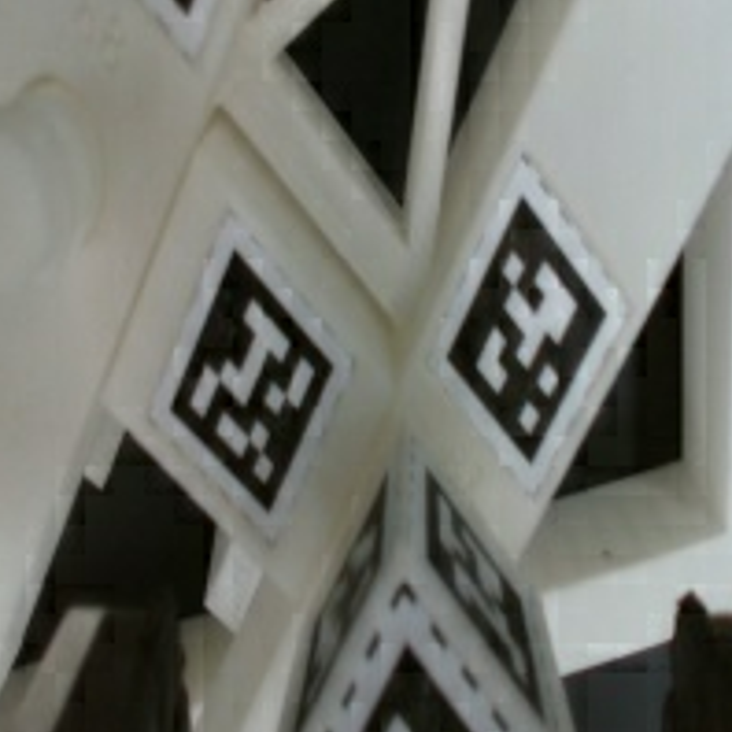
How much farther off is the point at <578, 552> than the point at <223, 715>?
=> 7.1 centimetres
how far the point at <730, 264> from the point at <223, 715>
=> 15.5 centimetres
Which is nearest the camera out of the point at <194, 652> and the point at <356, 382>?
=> the point at <356, 382>
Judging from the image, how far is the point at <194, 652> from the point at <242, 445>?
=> 11.5 centimetres
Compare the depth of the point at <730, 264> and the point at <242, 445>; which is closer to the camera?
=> the point at <242, 445>
